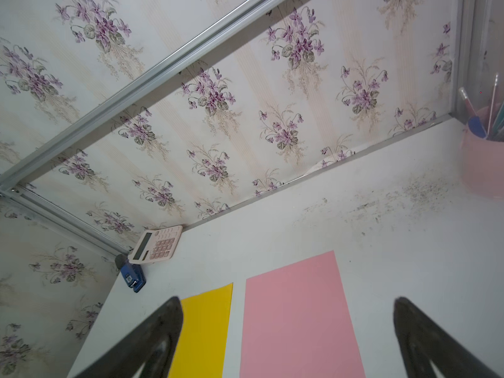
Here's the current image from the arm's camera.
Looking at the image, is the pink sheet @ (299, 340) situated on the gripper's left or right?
right
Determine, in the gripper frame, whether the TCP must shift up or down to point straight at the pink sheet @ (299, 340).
down
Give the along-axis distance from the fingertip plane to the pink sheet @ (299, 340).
roughly 15.4 cm
